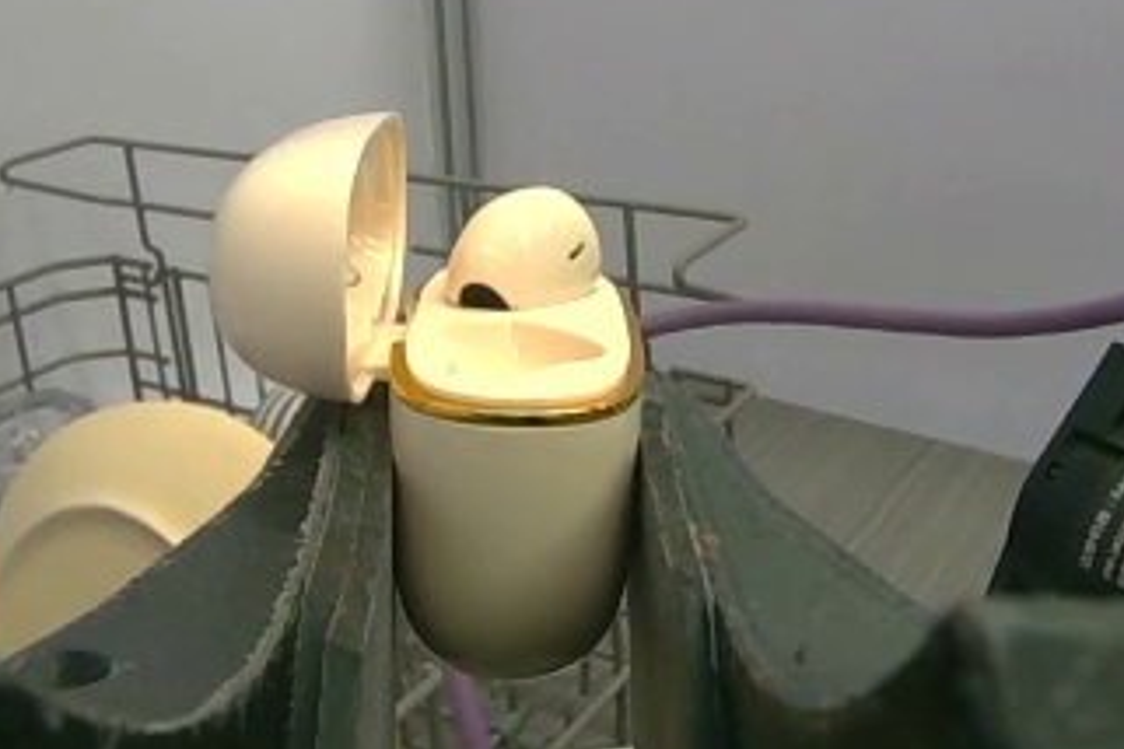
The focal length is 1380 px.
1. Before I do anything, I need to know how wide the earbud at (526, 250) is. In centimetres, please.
1.4
